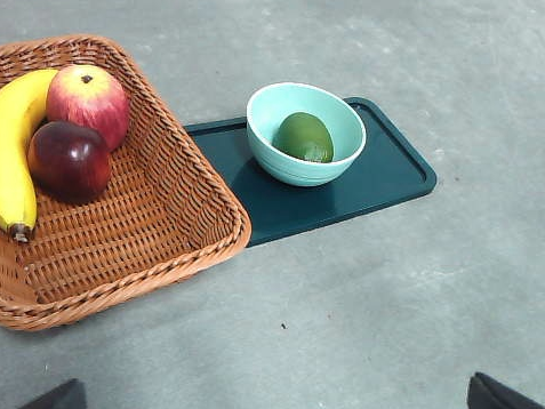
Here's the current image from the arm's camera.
Prompt: If the red apple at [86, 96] slid straight toward the gripper, which way would it move across this image, left or right? Answer in JSON.
Response: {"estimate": "right"}

Prompt: Scanning sideways across the image, starting from which edge, left or right, would the banana turn up later? Answer in JSON.
Response: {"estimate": "right"}

Prompt: Suppose the dark olive-green avocado stays put and the red apple gets nudged away from it. Seen from the camera, does the red apple slide right or left? Answer in JSON.
Response: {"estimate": "left"}

Prompt: For a vector drawn from the banana to the dark olive-green avocado in image coordinates, does its horizontal component point left or right? Answer in JSON.
Response: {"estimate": "right"}

